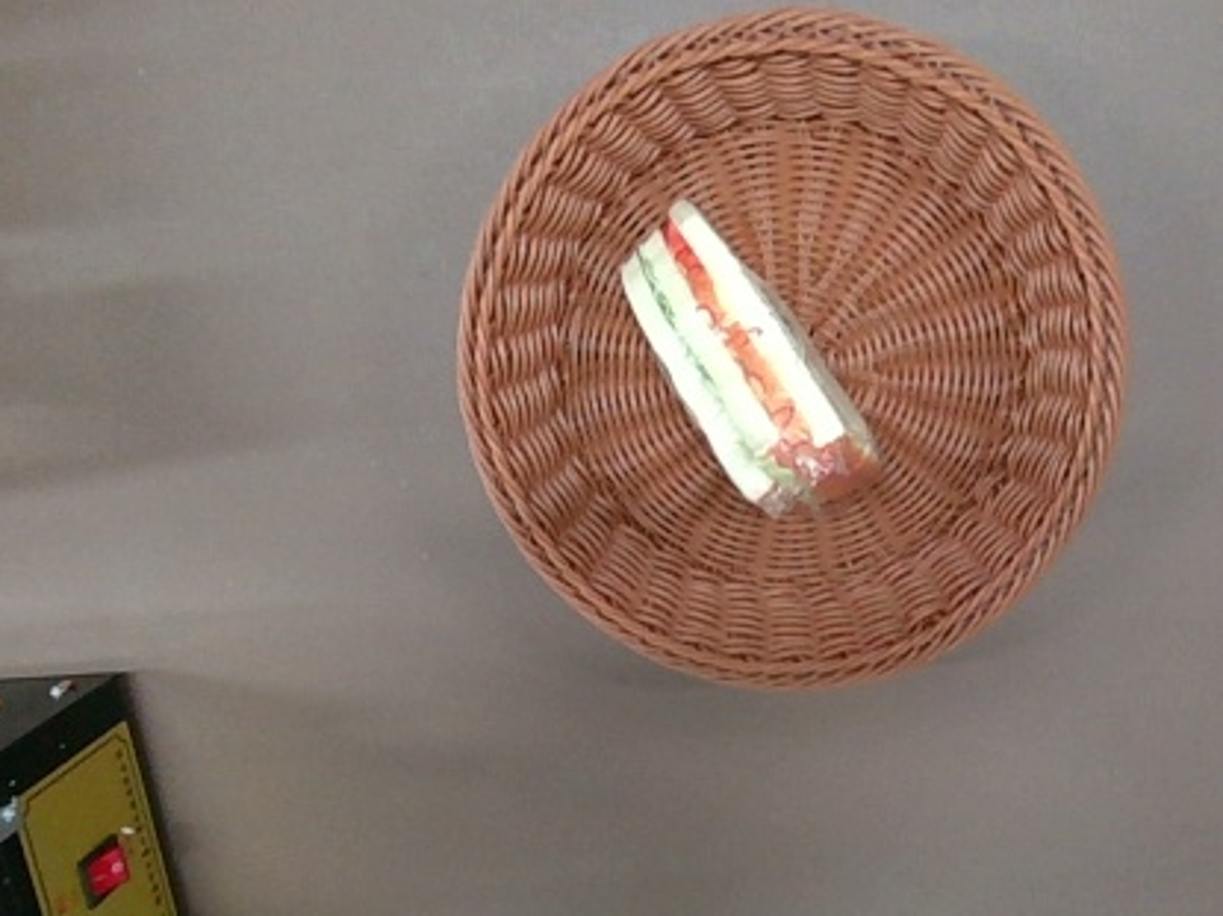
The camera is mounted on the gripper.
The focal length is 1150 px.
If someone accidentally deleted half the image and the red switch survived, which half went, left or right?
right
Suppose the picture is shown in a mirror. Does the red switch then appear on the left?
no
The round reddish-brown wicker basket near (988,525) lands on which side, left or right, if the image is flipped top-to-bottom?
right
For someone standing behind the camera and looking the same way, is the round reddish-brown wicker basket near (988,525) to their left or right?
right
